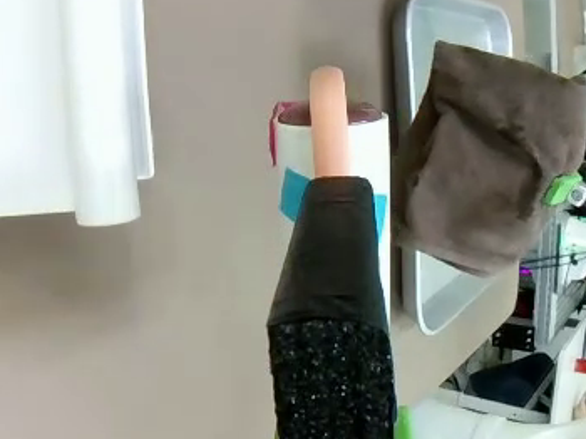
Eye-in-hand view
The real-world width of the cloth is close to 4.2 inches.
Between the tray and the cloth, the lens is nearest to the cloth.
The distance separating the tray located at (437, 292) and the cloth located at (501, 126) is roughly 12.9 inches.
